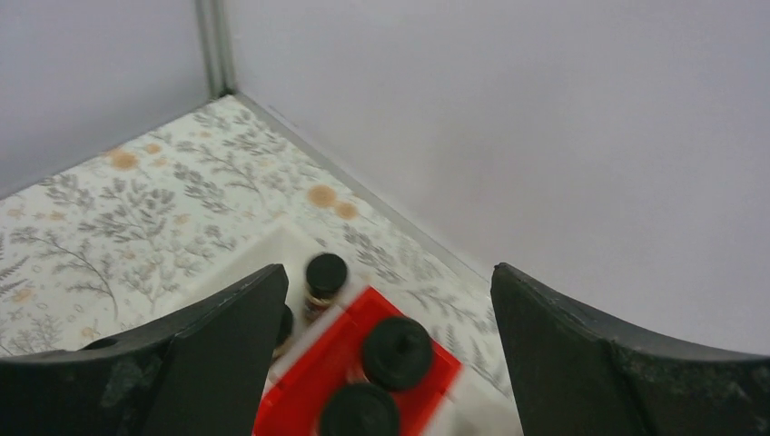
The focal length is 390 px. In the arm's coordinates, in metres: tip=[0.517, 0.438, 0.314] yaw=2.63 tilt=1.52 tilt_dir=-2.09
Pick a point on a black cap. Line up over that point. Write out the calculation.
Black cap: pixel (397, 353)
Where the gripper would land: (332, 392)
Error right in the image ≈ 0.050 m
Error up in the image ≈ 0.033 m
Image right, in the arm's axes = (cos(yaw), sin(yaw)) = (cos(2.63), sin(2.63)) = (-0.872, 0.490)
Image up, in the arm's axes = (-sin(yaw), cos(yaw)) = (-0.490, -0.872)
Move = error right × image right + error up × image up = 0.050 × (-0.872, 0.490) + 0.033 × (-0.490, -0.872) = (-0.060, -0.004) m
New position = tip + move = (0.517, 0.438) + (-0.060, -0.004) = (0.457, 0.434) m
Distance to move = √((-0.060)² + (-0.004)²) = 0.060 m
Already lined up (within 0.02 m)? 0.060 ≥ 0.02, so no
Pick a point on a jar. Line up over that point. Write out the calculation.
Jar: pixel (324, 272)
Where the gripper would land: (332, 392)
Error right in the image ≈ -0.017 m
Error up in the image ≈ 0.105 m
Image right, in the arm's axes = (cos(yaw), sin(yaw)) = (cos(2.63), sin(2.63)) = (-0.872, 0.490)
Image up, in the arm's axes = (-sin(yaw), cos(yaw)) = (-0.490, -0.872)
Move = error right × image right + error up × image up = -0.017 × (-0.872, 0.490) + 0.105 × (-0.490, -0.872) = (-0.037, -0.100) m
New position = tip + move = (0.517, 0.438) + (-0.037, -0.100) = (0.480, 0.338) m
Distance to move = √((-0.037)² + (-0.100)²) = 0.107 m
Already lined up (within 0.02 m)? 0.107 ≥ 0.02, so no
